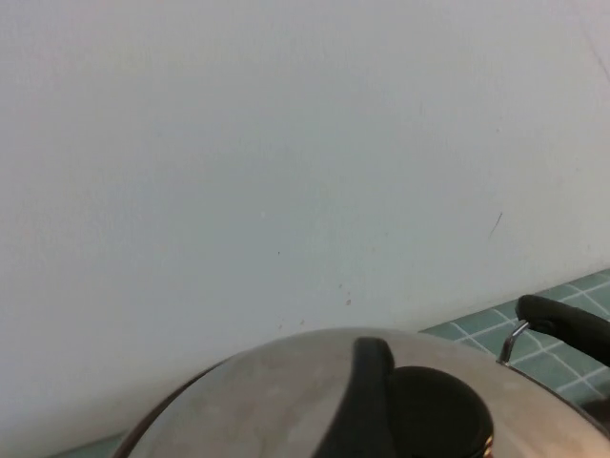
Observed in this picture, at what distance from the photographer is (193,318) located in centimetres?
41.1

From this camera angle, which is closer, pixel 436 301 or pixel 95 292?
pixel 95 292

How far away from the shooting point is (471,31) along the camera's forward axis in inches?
15.76

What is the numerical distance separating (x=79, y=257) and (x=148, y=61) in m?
0.12

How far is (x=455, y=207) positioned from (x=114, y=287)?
10.73 inches

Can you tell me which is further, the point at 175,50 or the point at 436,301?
the point at 436,301

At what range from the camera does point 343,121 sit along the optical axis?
0.39 meters

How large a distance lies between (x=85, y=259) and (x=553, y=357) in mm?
419

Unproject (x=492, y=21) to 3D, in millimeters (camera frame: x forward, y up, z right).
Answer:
(404, 150, 133)

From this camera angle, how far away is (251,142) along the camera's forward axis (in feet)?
1.20

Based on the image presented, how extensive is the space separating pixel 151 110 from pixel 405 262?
0.814ft

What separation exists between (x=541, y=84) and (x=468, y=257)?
15.3 cm

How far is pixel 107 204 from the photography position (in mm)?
343

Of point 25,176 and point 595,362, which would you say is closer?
point 25,176

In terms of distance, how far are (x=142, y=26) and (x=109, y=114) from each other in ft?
0.17

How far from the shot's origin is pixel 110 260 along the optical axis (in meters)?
0.36

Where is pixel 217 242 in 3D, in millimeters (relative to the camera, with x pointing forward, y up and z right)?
(391, -4, -57)

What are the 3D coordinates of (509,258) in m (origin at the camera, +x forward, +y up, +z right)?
(0.528, -0.020, 0.190)

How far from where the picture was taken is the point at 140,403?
1.400ft

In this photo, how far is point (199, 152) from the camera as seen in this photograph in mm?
354

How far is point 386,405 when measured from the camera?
8.5cm
